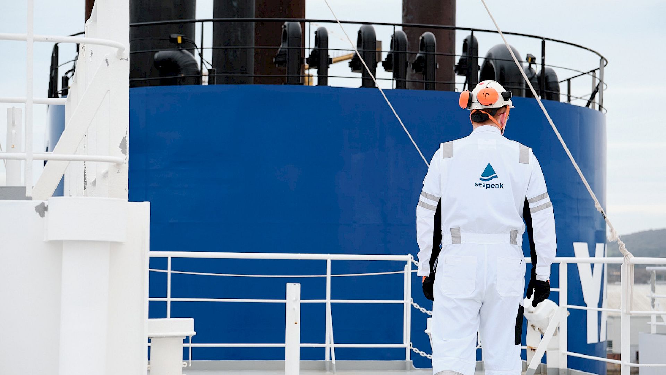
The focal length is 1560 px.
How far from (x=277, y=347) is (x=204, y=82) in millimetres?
12833

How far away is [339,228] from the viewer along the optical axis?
15469 mm

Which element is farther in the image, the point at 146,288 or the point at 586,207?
the point at 586,207

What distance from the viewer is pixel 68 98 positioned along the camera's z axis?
9.49 m

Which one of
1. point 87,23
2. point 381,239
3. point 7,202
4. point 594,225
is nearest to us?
point 7,202

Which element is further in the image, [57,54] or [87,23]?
[57,54]

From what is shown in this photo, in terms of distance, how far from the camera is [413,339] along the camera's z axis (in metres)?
15.6

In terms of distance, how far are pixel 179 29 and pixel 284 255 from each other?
392 inches

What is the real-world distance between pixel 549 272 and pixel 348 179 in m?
9.09

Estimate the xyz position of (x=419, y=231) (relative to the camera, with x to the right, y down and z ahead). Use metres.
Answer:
(0.37, 0.18, 6.62)

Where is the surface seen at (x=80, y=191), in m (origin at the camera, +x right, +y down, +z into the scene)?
(-1.36, 0.02, 8.45)

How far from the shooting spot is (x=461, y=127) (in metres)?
16.4

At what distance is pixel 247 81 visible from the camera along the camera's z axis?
869 inches

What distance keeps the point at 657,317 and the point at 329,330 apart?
18.2m

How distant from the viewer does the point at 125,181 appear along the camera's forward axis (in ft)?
20.2

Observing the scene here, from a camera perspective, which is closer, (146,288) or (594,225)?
(146,288)

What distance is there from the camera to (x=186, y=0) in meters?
20.3

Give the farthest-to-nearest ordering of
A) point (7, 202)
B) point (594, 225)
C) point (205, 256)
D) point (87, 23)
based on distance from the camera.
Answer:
point (594, 225) > point (205, 256) > point (87, 23) > point (7, 202)

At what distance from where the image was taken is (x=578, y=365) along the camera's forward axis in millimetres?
18219

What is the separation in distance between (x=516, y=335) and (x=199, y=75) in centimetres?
1122

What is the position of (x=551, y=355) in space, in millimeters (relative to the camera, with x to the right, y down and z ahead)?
(1598, 1232, 11445)

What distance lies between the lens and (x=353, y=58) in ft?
65.6

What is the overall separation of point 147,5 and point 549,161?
5.84 m
